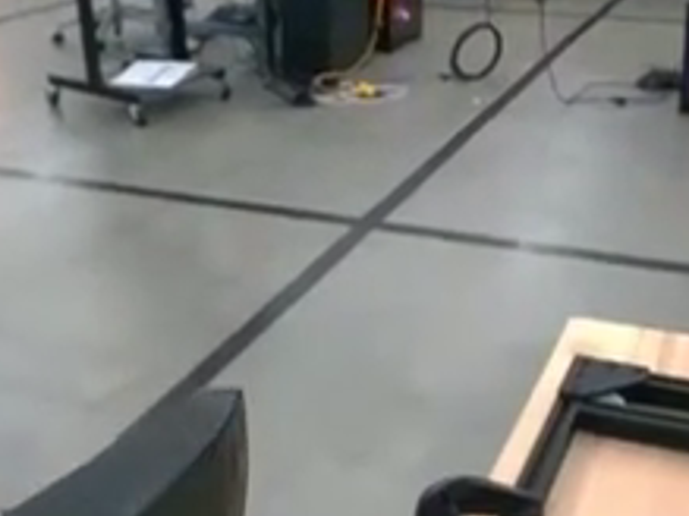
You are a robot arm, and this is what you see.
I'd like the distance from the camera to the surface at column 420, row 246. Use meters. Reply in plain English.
Roughly 3.18 meters from the viewpoint.
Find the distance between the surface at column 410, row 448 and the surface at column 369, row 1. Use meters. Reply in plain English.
3.37 meters or so.
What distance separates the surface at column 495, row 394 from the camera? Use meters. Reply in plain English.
Roughly 2.41 meters.
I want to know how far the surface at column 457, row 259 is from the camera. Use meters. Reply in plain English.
Estimated at 3.09 meters.
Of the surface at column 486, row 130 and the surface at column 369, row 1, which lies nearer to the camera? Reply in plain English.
The surface at column 486, row 130 is in front.
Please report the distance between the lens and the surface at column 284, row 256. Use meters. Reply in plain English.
Roughly 3.18 meters.
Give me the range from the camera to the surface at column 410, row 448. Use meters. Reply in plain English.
2.23 meters from the camera.
